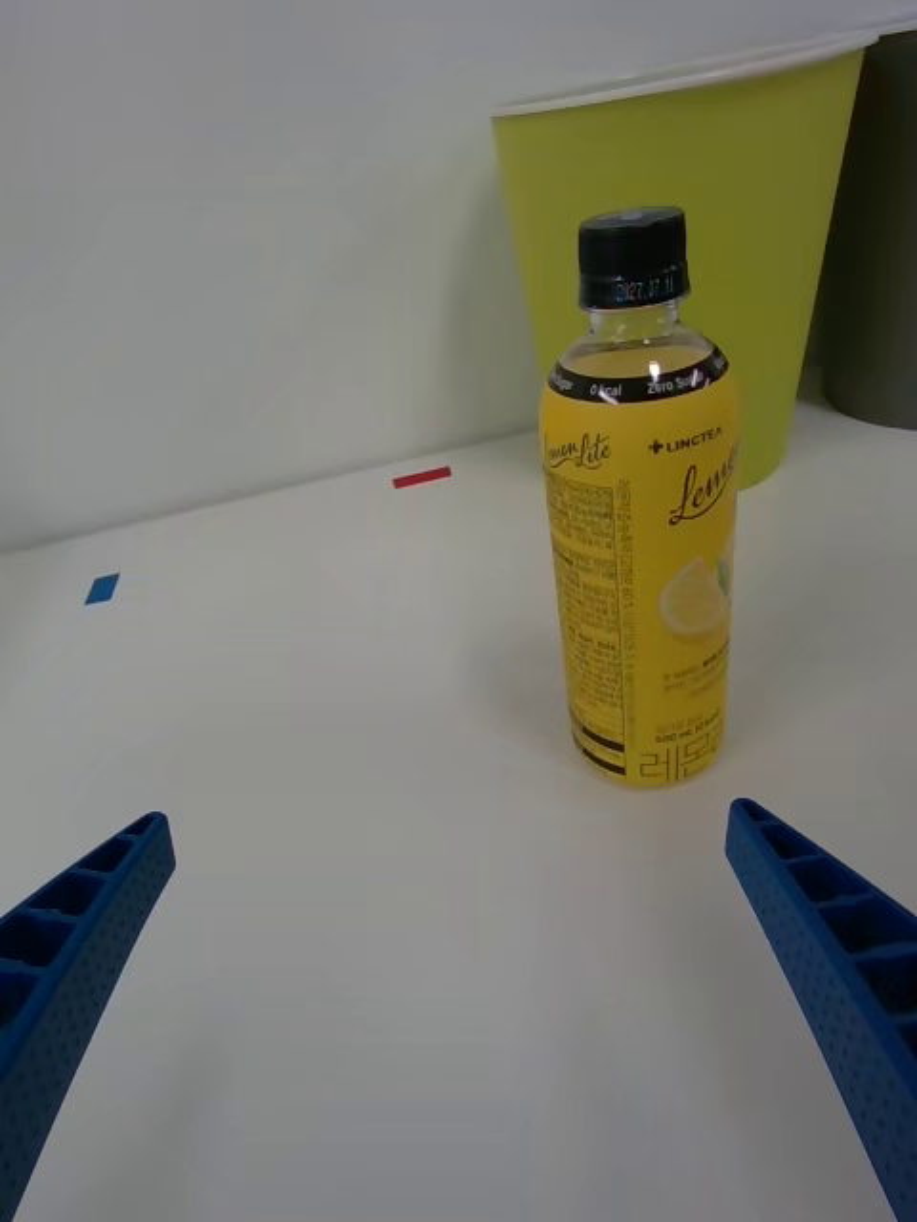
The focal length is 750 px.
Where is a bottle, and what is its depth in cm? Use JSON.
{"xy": [639, 440], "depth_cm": 21.6}
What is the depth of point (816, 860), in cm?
11.7
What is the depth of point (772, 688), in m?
0.341
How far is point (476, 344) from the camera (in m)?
0.579
